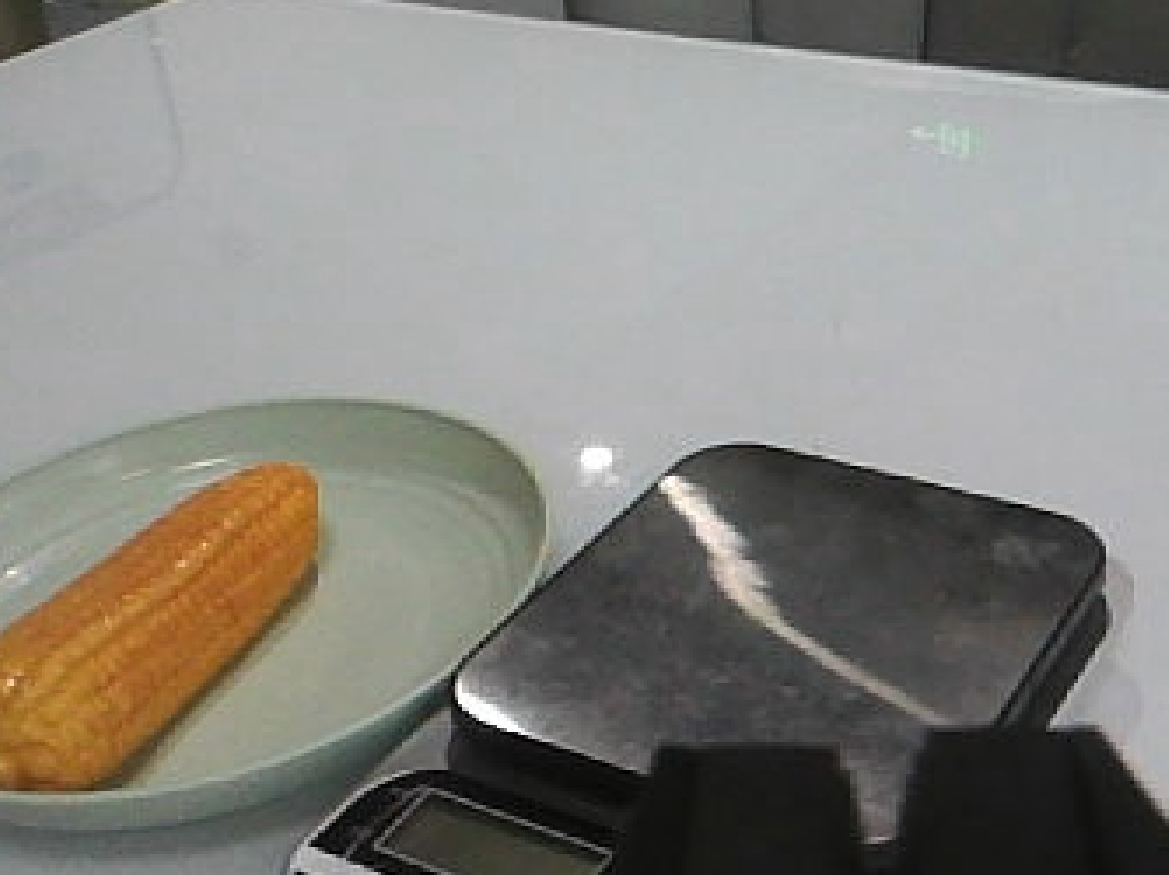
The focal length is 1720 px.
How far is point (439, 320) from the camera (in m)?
0.709
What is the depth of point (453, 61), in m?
1.005
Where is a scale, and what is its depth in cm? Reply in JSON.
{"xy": [799, 600], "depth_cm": 45.9}
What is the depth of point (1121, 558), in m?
0.537
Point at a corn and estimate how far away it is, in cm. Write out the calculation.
Location: (106, 663)
Opposite edges: (86, 571), (199, 691)
Apparent size = √((199 − 86)² + (691 − 571)²) = 165 px
Actual size ≈ 4.4 cm
Distance from the camera = focal length × actual size / apparent size = 1720 × 4.4 / 165 = 45.9 cm
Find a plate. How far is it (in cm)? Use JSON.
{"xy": [435, 512], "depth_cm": 56.1}
